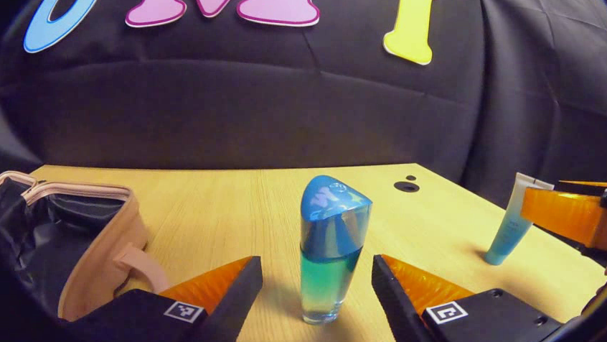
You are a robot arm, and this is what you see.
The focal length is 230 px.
Hey, which is nearer the camera, the point at (186, 16) or the point at (240, 167)?
point at (186, 16)
what depth is the point at (163, 202) at
Report lengths in meters. Round it. Number only.
0.32
In this picture, how far from the camera is the point at (371, 56)? Report lengths in meters. Round it. Number only.
0.39
From the point at (227, 29), how far is the point at (186, 16)? Report lengths in meters. Round it. Number only.
0.09
Give me the depth of the point at (350, 67). Report lengths in meters. Round it. Number only.
0.39
how far is the point at (350, 67) from the point at (163, 202) in real life
Report lengths in meters. Round it. Number only.
0.43
Between the point at (227, 29) and the point at (265, 180), which is nearer the lens?
point at (227, 29)
How far apart are the point at (371, 56) and the point at (265, 180) in real space, point to point? Report lengths in meters. Round it. Number only.
0.35
